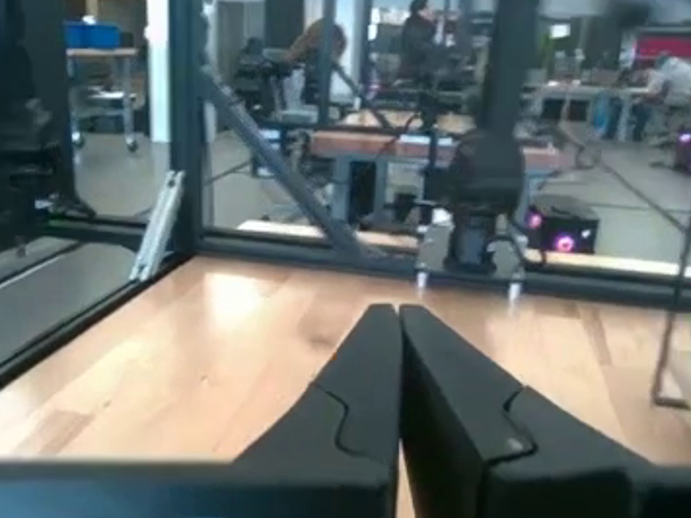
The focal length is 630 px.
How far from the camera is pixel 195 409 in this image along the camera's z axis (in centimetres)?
46.9

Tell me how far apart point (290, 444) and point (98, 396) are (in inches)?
18.25

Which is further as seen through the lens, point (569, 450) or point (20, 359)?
point (20, 359)

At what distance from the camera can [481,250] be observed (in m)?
0.732

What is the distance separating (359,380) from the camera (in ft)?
0.249

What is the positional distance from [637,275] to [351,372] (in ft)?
2.442

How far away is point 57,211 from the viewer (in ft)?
2.758

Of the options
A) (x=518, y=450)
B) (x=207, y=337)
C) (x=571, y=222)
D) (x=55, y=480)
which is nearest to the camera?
(x=55, y=480)

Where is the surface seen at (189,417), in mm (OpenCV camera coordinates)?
(-113, 115, 458)

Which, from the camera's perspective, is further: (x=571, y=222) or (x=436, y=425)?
(x=571, y=222)

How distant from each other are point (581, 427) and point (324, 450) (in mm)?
28

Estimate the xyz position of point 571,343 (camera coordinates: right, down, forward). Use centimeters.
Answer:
(21.9, 8.2, 61.6)

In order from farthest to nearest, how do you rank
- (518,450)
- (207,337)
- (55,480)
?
1. (207,337)
2. (518,450)
3. (55,480)

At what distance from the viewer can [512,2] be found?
24.07 inches

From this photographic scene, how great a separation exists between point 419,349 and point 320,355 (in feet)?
1.589

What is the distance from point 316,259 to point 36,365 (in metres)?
0.352

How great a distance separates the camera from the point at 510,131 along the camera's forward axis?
2.188ft

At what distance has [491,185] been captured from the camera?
0.694 metres

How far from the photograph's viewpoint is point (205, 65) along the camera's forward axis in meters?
0.739

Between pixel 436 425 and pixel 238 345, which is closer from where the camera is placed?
pixel 436 425

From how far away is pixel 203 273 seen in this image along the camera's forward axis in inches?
29.39

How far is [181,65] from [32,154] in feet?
0.757

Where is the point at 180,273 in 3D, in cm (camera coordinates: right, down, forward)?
(-19.7, 1.7, 74.2)
